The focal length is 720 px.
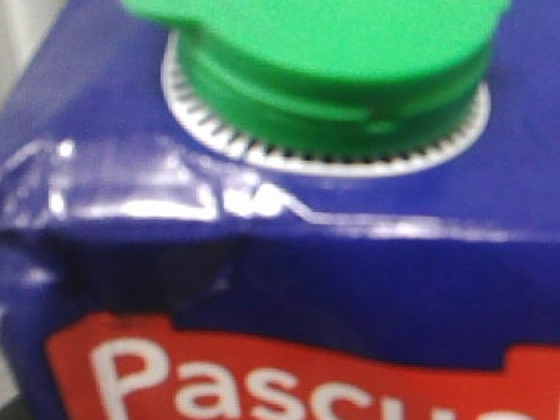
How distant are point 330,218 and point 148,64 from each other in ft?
0.08

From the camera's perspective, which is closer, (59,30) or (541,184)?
(541,184)

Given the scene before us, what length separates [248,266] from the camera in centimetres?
5.5

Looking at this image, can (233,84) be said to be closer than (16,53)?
Yes

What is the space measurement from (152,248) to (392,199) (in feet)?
0.06

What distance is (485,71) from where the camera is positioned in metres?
0.06

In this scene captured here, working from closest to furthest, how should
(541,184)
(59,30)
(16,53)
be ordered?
(541,184), (59,30), (16,53)

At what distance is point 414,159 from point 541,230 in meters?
0.01

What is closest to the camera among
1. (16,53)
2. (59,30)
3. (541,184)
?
(541,184)

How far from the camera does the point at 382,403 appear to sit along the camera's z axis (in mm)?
61

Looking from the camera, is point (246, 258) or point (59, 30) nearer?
point (246, 258)

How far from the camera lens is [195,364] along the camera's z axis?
0.06 meters

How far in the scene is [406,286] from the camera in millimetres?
54

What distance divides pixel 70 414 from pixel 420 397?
1.23 inches

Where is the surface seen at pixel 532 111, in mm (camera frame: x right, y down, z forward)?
(21, -8, 59)

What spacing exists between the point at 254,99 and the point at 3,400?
364 mm

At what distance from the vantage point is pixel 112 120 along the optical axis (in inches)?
2.44

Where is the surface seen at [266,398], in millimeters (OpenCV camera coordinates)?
(-1, 16, 63)

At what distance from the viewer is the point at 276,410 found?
6.4 cm

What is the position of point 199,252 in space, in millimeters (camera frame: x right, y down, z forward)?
(-6, 3, 55)

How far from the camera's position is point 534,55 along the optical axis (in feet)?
0.21

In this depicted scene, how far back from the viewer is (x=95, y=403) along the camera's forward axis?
66mm
